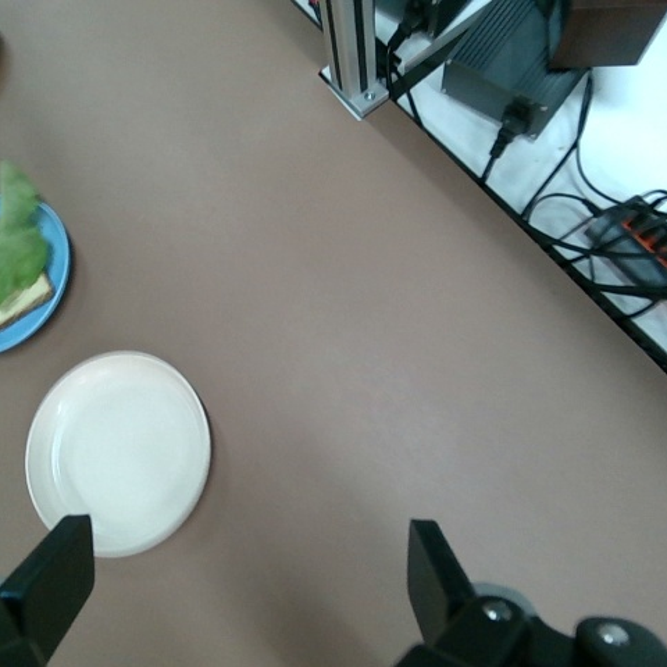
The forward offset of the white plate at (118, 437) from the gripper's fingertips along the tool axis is 387mm.
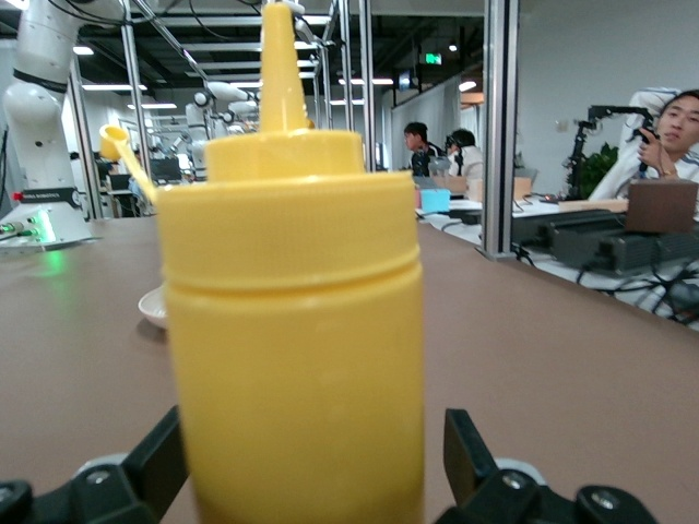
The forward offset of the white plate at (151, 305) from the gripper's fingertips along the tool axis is 333mm.
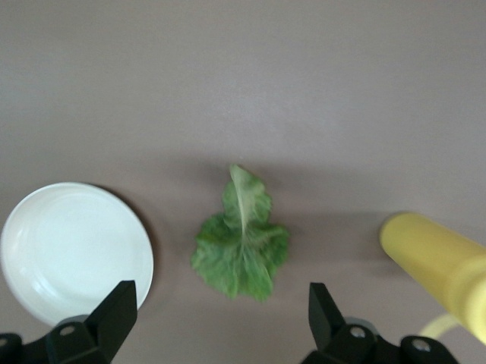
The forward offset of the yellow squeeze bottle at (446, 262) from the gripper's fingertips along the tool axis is 81mm.
